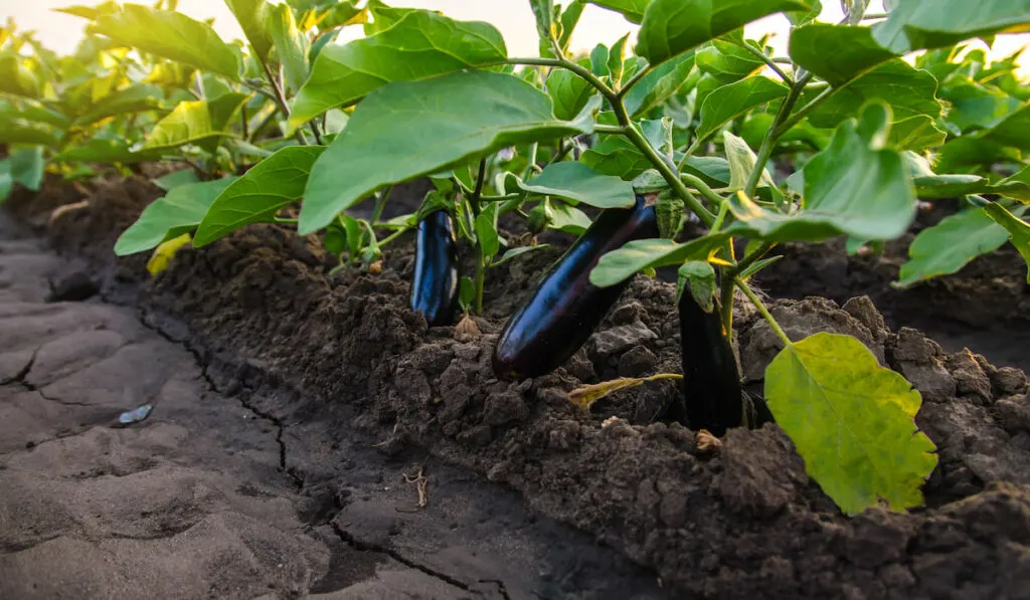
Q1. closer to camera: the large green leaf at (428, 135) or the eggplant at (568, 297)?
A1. The large green leaf

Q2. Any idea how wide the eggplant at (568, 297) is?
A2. Approximately 5.9 centimeters

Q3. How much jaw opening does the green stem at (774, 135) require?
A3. Approximately 1.0 centimeters

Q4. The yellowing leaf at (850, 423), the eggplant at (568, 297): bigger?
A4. The eggplant

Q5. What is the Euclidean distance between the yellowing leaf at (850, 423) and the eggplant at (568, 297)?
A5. Approximately 23.4 centimeters

